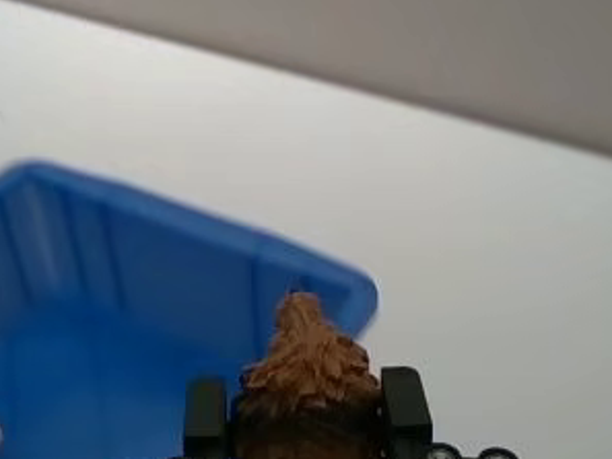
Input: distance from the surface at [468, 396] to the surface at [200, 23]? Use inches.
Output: 14 inches
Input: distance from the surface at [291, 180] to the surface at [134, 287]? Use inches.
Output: 5 inches
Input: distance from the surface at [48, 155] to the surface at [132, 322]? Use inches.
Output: 6 inches
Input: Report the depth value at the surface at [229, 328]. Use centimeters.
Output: 34 centimeters
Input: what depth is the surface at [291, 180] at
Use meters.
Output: 0.46 meters
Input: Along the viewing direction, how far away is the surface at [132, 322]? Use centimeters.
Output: 37 centimeters
